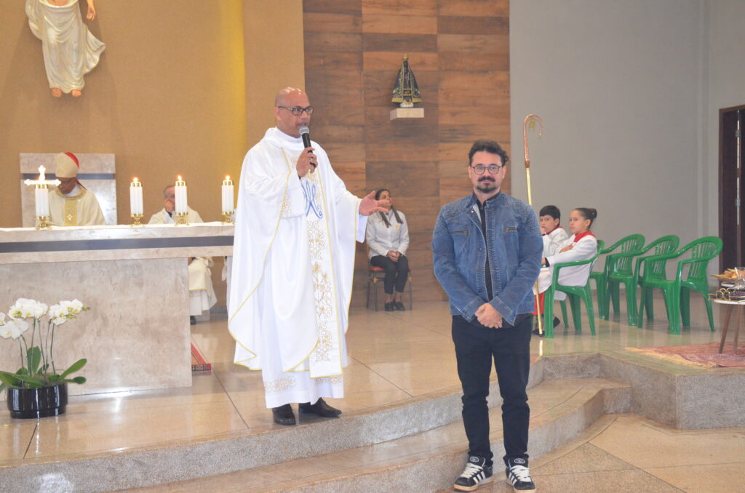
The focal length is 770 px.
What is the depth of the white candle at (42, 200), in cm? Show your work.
Endpoints: (41, 183), (42, 217)
Physical span ≈ 20.0 cm
Span in pixels = √((42 − 41)² + (217 − 183)²) = 34 px
Distance from the camera = focal length × physical span ÷ span in pixels = 770 × 20.0 ÷ 34 = 452.9 cm
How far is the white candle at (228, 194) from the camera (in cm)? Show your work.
Endpoints: (228, 175), (228, 214)
Physical span ≈ 25.4 cm
Span in pixels = 214 − 175 = 39 px
Distance from the camera = focal length × physical span ÷ span in pixels = 770 × 25.4 ÷ 39 = 501.5 cm
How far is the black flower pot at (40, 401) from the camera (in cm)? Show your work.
Endpoints: (7, 404), (67, 399)
Physical span ≈ 31.6 cm
Span in pixels = √((67 − 7)² + (404 − 399)²) = 60 px
Distance from the camera = focal length × physical span ÷ span in pixels = 770 × 31.6 ÷ 60 = 405.5 cm
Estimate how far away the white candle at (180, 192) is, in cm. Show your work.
Endpoints: (180, 175), (180, 214)
Physical span ≈ 24.5 cm
Span in pixels = 214 − 175 = 39 px
Distance from the camera = focal length × physical span ÷ span in pixels = 770 × 24.5 ÷ 39 = 483.7 cm
